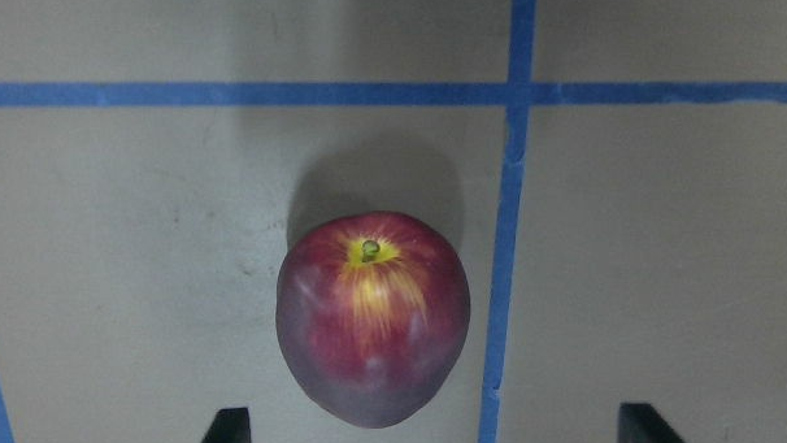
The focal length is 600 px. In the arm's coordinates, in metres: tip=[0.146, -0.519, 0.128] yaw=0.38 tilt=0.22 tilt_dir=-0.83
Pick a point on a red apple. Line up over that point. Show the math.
Red apple: at (373, 294)
Where the gripper would land: (404, 305)
Error right in the picture ≈ -0.011 m
Error up in the picture ≈ 0.004 m
Picture right, in the arm's axes = (cos(yaw), sin(yaw)) = (cos(0.38), sin(0.38)) = (0.929, 0.371)
Picture up, in the arm's axes = (-sin(yaw), cos(yaw)) = (-0.371, 0.929)
Move = error right × picture right + error up × picture up = -0.011 × (0.929, 0.371) + 0.004 × (-0.371, 0.929) = (-0.012, 0.000) m
New position = tip + move = (0.146, -0.519) + (-0.012, 0.000) = (0.134, -0.519) m
Length of the move = √((-0.012)² + 0.000²) = 0.012 m
Lined up already (within 0.02 m)? 0.012 < 0.02, so yes
